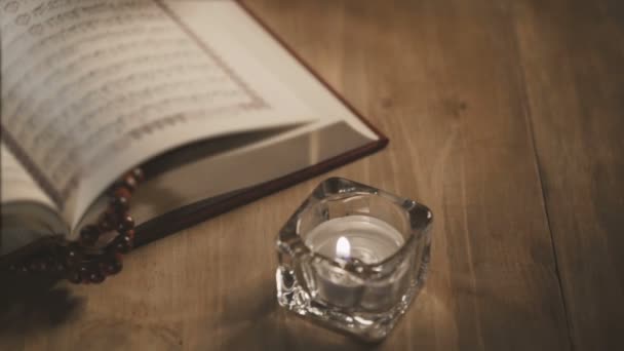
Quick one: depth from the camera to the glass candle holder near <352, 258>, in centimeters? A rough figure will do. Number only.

41

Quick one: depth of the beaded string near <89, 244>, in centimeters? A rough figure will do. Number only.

41

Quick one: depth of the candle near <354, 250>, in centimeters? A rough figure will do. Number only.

41

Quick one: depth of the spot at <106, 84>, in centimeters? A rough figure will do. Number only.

41

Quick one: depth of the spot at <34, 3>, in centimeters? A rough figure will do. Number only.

44

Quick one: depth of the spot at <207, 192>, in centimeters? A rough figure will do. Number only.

44

